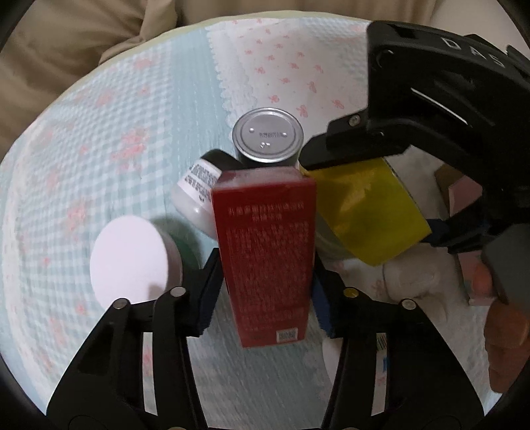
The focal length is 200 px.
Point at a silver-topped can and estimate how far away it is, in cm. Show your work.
Position in the image: (267, 136)
Edges: (232, 138), (303, 136)
Size in the image = sqrt((303 - 232)^2 + (138 - 136)^2) = 71 px
True size ≈ 5.2 cm
Depth = focal length * true size / size in the image = 200 * 5.2 / 71 = 14.6 cm
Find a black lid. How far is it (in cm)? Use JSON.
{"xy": [222, 158], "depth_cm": 12.7}
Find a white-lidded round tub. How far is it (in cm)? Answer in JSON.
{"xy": [132, 261], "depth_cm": 9.8}
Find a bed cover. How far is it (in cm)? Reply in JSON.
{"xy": [99, 149], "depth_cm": 18.3}
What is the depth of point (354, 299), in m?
0.071
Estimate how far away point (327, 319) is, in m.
0.068
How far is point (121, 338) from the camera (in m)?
0.046
